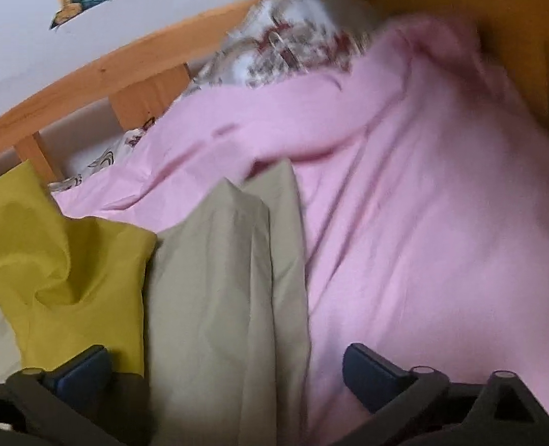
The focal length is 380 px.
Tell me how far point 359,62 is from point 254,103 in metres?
0.080

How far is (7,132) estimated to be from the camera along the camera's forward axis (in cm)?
48.0

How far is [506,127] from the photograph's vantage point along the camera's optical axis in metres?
0.186

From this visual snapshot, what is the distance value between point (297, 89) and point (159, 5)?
36.2 cm

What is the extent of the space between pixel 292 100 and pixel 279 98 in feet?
0.040

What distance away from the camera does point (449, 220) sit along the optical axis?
167 millimetres

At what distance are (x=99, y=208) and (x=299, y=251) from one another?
25.5 cm

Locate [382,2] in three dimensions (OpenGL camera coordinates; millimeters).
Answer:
(126, 246, -356)

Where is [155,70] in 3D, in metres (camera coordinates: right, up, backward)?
(-0.153, 0.209, -0.462)

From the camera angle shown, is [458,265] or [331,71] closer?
[458,265]

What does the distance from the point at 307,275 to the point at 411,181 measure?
0.243ft

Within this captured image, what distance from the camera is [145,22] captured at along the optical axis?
1.601 ft

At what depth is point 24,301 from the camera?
0.554ft

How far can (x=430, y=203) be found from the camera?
178 mm

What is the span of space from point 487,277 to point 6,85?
27.87 inches

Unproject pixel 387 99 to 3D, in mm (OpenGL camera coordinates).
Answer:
(71, 77, -219)

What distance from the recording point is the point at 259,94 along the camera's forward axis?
0.883ft

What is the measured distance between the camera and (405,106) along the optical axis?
21.6cm

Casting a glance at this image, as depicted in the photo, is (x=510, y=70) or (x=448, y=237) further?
(x=510, y=70)

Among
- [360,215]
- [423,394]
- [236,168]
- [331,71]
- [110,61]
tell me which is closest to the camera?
[423,394]

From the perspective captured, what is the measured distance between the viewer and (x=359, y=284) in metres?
0.167

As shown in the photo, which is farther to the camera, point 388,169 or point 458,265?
point 388,169

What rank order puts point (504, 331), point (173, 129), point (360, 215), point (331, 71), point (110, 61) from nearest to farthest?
point (504, 331)
point (360, 215)
point (331, 71)
point (173, 129)
point (110, 61)
